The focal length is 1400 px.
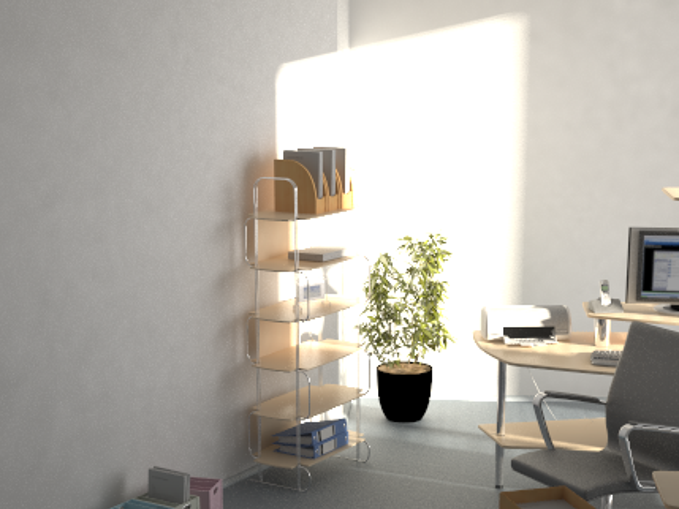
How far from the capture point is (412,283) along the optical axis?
8.10 meters

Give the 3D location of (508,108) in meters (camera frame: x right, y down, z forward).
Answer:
(1.00, -0.86, 8.44)

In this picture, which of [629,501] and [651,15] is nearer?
[629,501]

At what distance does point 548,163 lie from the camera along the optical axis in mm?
8463

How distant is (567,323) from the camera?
704cm

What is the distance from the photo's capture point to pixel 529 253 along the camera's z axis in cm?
856

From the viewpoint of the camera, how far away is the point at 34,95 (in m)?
5.74

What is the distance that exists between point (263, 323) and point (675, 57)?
9.79 feet

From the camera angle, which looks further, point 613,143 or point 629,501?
point 613,143

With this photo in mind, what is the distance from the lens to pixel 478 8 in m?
8.36

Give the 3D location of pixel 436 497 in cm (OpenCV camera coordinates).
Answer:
(48, 120, 690)

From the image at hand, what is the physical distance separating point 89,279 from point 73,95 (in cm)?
79

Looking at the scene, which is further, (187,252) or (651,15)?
(651,15)

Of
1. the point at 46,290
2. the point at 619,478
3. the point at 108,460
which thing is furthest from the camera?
the point at 108,460

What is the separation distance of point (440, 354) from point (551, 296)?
30.1 inches

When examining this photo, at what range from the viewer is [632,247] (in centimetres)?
692

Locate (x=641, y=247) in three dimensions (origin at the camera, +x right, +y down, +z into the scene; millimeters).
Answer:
(1465, -29, 6893)

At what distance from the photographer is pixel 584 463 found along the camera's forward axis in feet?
18.6

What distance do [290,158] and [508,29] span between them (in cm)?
199

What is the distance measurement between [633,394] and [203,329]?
214 centimetres

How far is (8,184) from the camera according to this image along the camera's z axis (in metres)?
5.65

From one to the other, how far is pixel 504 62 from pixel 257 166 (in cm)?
200

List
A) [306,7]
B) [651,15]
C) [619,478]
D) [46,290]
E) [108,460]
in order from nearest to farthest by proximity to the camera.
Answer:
[619,478] → [46,290] → [108,460] → [306,7] → [651,15]
